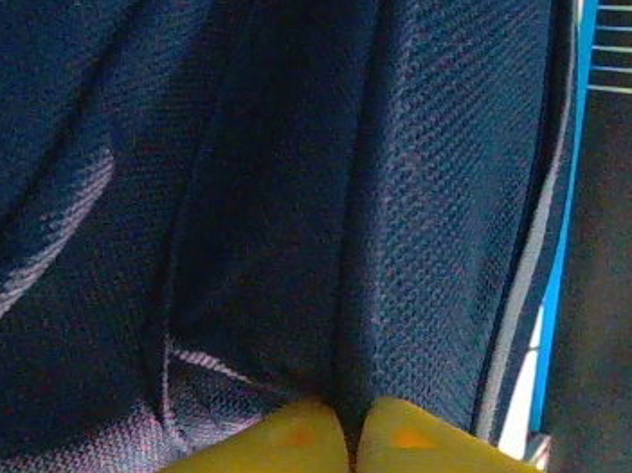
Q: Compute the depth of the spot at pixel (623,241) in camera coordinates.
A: approximately 26.1 in
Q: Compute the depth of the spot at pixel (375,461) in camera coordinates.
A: approximately 2.9 in
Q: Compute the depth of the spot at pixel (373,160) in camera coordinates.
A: approximately 3.7 in
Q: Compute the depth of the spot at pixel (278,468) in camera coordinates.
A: approximately 2.9 in
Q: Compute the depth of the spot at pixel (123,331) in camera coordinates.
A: approximately 4.1 in
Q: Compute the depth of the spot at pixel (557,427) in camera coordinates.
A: approximately 29.2 in
